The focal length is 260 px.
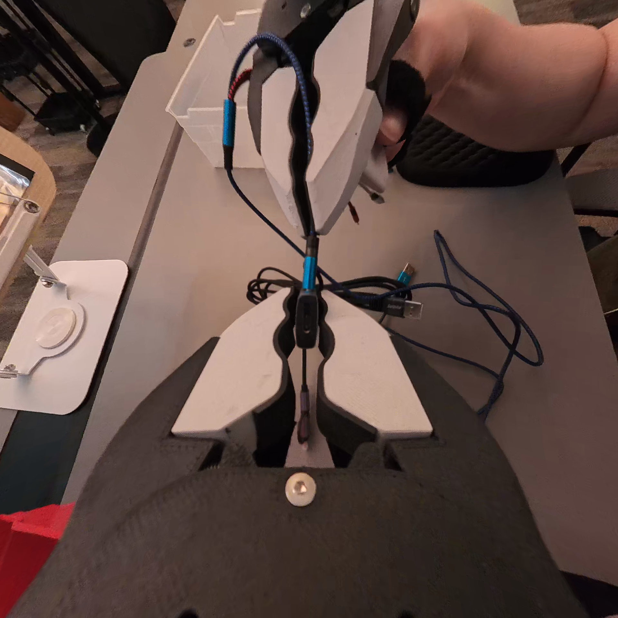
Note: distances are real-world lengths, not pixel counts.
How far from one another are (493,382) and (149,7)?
1318 mm

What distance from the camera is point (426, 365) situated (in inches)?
3.24

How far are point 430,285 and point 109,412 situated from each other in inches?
16.52

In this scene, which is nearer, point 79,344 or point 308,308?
point 308,308

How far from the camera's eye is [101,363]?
355mm

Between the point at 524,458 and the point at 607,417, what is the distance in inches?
3.29

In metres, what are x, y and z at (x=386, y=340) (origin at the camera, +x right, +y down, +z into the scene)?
(0.027, 0.011, 0.092)

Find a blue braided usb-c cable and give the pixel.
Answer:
(306,110)

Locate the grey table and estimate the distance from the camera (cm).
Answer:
(200, 234), 39.8 cm

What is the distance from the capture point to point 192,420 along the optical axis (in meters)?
0.07

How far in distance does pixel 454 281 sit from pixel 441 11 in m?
0.23

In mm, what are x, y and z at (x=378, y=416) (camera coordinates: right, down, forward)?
(18, 28, 67)

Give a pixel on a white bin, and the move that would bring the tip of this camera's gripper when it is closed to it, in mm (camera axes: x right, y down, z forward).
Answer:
(207, 110), offset (-129, -244, 187)

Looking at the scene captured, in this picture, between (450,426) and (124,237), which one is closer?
(450,426)

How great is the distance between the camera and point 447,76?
172 millimetres

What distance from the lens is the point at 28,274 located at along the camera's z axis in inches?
58.51

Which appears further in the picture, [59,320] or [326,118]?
[59,320]

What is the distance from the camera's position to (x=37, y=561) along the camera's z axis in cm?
23.6

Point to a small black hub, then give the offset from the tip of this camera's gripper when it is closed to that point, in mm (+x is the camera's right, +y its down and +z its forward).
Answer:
(306,321), offset (-1, 14, -41)

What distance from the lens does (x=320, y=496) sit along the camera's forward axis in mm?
49

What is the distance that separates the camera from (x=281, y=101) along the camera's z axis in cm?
12.9
